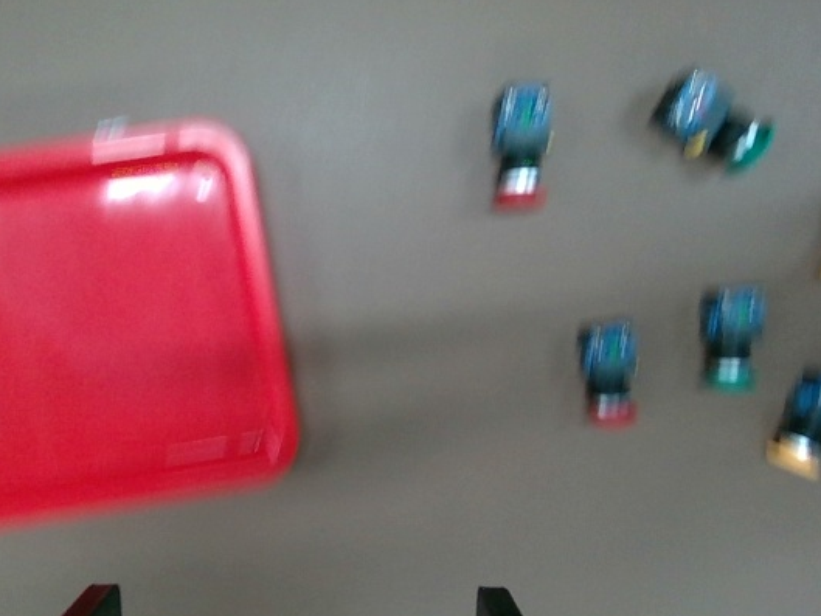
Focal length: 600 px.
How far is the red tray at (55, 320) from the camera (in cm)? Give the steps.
Real span ≈ 27.0 cm
Edge pixels: (23, 147), (81, 509)
Span in the image = √((81 − 23)² + (509 − 147)²) = 367 px
Distance from the camera = focal length × real span / span in the image = 600 × 27.0 / 367 = 44.1 cm
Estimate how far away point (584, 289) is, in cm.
47.4
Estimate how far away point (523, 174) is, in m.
0.432
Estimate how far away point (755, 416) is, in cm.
51.2
